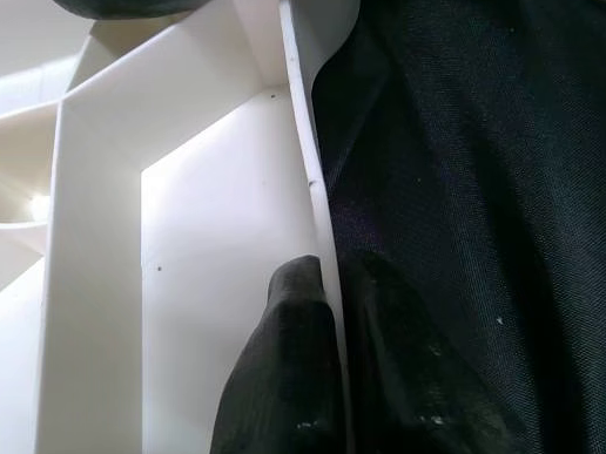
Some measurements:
Say which is nearer to the lens: the point at [530, 216] or the point at [184, 283].
point at [530, 216]
What's the distance to the point at [390, 229] from the camera position, in millimetres?
114
camera to the point at [448, 47] distance pls
(in millimetres)
123
